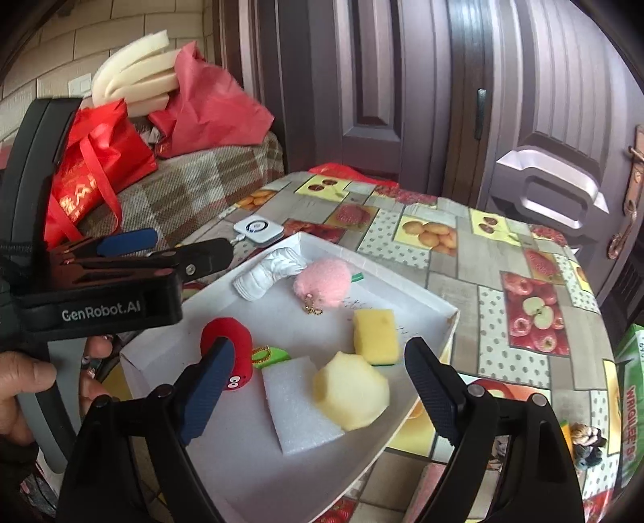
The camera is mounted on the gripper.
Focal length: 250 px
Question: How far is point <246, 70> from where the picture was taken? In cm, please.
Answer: I'd say 58.7 cm.

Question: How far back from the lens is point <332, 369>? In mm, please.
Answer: It's 193 mm away.

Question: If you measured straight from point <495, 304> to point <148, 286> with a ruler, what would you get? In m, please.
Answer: Approximately 0.388 m.

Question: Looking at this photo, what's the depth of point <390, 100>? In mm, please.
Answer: 640 mm, roughly.

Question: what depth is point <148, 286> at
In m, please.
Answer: Somewhere near 0.067 m.

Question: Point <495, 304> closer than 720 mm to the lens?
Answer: yep

